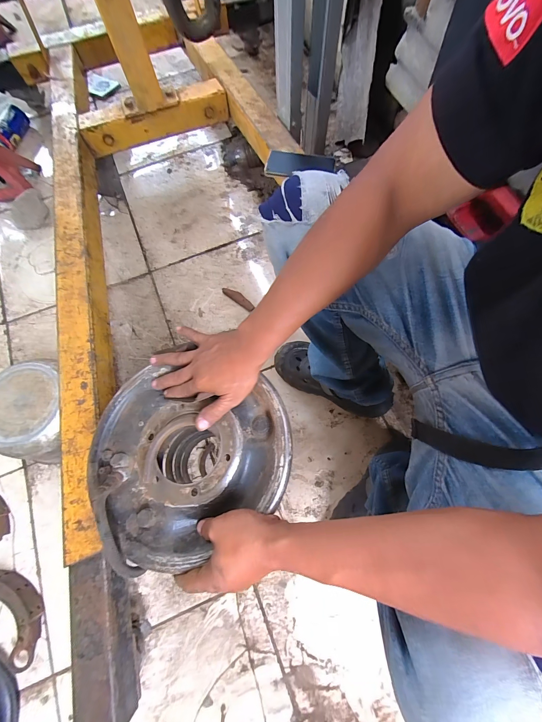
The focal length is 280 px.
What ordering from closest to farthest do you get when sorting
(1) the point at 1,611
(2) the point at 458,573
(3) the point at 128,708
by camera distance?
1. (2) the point at 458,573
2. (3) the point at 128,708
3. (1) the point at 1,611

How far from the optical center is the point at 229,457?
1.179 ft

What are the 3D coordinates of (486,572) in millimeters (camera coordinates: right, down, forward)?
(149, 146, 188)

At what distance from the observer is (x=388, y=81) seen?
72.3cm

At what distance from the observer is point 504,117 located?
0.568 ft

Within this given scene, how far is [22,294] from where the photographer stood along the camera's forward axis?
796 mm

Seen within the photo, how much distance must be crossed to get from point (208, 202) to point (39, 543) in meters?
0.96

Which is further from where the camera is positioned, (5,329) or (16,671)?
(5,329)

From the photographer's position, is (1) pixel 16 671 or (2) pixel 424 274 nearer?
(2) pixel 424 274

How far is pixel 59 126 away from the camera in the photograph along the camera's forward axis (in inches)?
29.34

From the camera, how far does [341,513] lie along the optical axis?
1.904 feet

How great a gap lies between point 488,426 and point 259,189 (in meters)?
0.89

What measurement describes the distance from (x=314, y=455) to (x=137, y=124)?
96.5 cm

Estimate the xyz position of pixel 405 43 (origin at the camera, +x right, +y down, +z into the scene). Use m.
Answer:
(0.293, -0.682, 0.620)

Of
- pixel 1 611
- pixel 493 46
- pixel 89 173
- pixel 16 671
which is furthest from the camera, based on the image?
pixel 89 173

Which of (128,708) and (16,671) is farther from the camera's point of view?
(16,671)

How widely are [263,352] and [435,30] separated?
727 millimetres

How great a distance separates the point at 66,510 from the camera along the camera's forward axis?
0.47 meters

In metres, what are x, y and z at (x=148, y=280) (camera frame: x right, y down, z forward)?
(-0.340, -0.224, 0.814)

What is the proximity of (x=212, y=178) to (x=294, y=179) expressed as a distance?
0.70 meters

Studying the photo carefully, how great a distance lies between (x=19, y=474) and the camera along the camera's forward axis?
0.65 m

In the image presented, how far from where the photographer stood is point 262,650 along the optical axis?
531mm

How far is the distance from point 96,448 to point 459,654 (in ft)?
1.41
